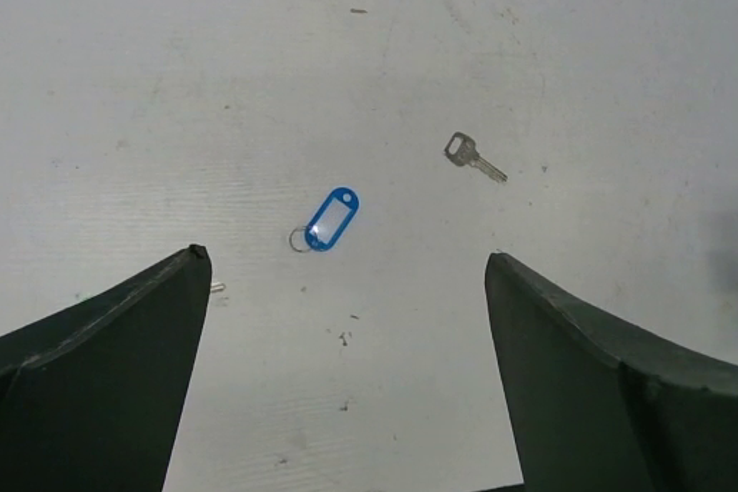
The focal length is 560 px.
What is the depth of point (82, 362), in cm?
8.5
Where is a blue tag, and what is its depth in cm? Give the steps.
Location: (335, 213)
Opposite edges: (310, 248), (352, 190)
Size in pixels = √((352 − 310)² + (248 − 190)²) = 72 px
Physical size ≈ 5.0 cm
Distance from the camera = focal length × physical size / size in pixels = 560 × 5.0 / 72 = 38.9 cm
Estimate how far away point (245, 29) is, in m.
0.40
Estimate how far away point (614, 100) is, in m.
0.46
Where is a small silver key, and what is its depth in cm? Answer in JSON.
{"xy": [459, 149], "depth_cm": 41.8}
